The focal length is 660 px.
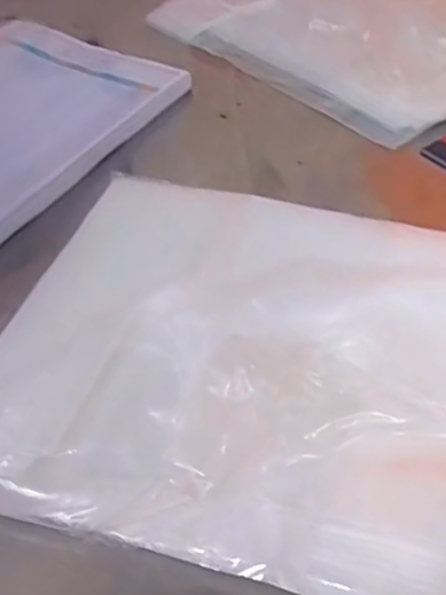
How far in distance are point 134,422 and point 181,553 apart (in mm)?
72

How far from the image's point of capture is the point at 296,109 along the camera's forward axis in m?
0.517

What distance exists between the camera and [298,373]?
29.1 cm

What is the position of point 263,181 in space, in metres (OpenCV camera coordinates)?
(0.028, -0.076, 0.467)

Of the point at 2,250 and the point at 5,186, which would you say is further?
the point at 5,186

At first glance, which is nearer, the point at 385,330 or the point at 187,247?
the point at 385,330

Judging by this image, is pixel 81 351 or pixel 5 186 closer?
pixel 81 351

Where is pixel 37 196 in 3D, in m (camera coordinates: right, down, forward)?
(-0.121, -0.063, 0.453)

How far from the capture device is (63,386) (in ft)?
1.024

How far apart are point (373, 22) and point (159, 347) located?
33.8 centimetres

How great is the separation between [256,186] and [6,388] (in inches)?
9.06

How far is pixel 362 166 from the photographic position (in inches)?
18.40

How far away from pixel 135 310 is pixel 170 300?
0.71 inches

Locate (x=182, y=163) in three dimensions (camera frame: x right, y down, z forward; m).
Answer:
(-0.027, -0.089, 0.476)

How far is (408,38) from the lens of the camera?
1.663 feet

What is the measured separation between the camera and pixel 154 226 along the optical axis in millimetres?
375

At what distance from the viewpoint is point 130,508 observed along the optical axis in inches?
10.82

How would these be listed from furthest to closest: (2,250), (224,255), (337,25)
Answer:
(337,25), (2,250), (224,255)

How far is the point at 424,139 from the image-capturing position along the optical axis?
1.567 feet

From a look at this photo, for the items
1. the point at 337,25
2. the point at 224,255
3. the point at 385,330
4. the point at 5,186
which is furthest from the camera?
the point at 337,25

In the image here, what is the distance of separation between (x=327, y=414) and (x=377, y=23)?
36.0 centimetres

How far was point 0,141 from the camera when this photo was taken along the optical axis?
50.5 cm

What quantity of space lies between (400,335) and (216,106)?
11.22 inches
